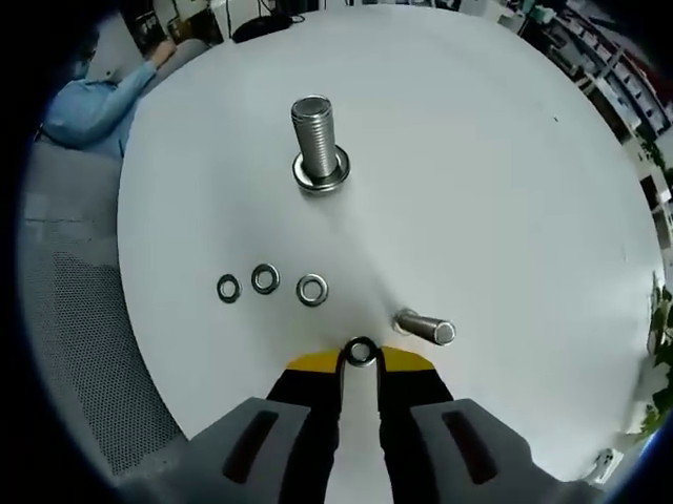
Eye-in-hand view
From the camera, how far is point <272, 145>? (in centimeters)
15.6 centimeters
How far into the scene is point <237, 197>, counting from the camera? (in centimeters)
14.5 centimeters
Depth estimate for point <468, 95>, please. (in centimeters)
18.2 centimeters
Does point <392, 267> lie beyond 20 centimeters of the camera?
no
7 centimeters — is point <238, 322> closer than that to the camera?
no
